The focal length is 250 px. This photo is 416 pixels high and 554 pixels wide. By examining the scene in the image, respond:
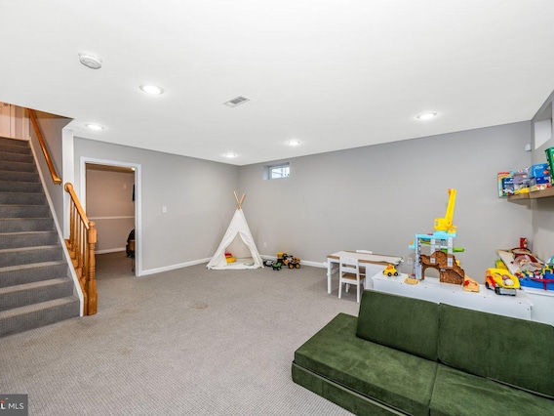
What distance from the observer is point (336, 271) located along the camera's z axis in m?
4.99

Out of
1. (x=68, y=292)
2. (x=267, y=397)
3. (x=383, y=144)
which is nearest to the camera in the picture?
(x=267, y=397)

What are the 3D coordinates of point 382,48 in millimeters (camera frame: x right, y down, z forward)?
(789, -1189, 1896)

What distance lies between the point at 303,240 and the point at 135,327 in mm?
3758

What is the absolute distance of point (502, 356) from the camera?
1.57 metres

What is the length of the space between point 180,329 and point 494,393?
2752 millimetres

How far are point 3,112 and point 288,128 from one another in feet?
20.1

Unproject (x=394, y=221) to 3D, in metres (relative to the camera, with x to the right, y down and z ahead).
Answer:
(2.12, 0.24, 4.60)

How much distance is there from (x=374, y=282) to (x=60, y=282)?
12.7 ft

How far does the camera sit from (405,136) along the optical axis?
167 inches

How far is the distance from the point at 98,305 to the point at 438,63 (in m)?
4.82

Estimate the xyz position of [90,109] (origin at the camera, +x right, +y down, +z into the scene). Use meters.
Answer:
(-2.25, -1.18, 3.01)

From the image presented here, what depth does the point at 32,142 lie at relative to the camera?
4.85m

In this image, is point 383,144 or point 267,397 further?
point 383,144

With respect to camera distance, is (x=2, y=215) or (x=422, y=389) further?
(x=2, y=215)

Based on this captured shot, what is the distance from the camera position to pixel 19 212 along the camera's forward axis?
12.4 feet

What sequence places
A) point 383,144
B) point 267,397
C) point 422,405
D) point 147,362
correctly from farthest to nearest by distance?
point 383,144 > point 147,362 > point 267,397 > point 422,405

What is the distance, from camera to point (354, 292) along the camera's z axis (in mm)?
4071

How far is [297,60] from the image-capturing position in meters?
2.02

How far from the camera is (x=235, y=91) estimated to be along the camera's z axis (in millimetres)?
2547

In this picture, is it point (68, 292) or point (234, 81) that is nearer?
point (234, 81)

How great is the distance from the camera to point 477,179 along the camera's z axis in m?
3.88

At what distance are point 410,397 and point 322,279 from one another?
10.9 ft
